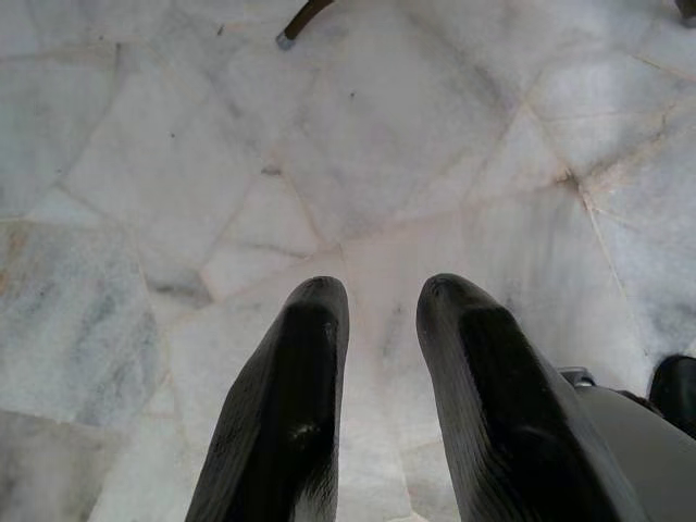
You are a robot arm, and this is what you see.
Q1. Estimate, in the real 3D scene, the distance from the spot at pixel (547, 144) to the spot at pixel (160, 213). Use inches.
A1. Approx. 24.2 in.

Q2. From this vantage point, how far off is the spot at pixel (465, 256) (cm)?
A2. Approx. 64.0 cm.

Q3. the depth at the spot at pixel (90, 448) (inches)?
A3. Approx. 27.0 in.

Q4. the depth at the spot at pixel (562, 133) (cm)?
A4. Approx. 65.0 cm.

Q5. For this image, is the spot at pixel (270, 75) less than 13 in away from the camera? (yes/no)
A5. No.

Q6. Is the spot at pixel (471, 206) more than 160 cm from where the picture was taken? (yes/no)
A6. No.

